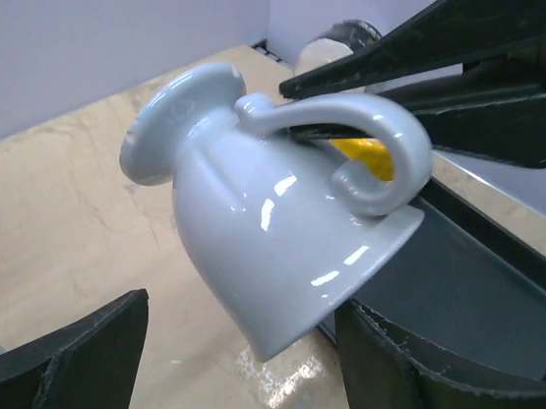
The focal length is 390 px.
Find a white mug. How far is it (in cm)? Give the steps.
Position in the image: (287, 223)
Edges: (184, 246), (388, 100)
Apparent span = √((388 - 184)² + (246 - 100)²) = 251 px
Physical span ≈ 8.3 cm
Distance from the camera = focal length · physical span / apparent span = 390 · 8.3 / 251 = 12.9 cm
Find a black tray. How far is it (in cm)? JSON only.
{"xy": [464, 285], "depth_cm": 38.4}
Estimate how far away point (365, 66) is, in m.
0.109
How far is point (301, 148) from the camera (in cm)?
12.8
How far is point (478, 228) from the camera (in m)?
0.419
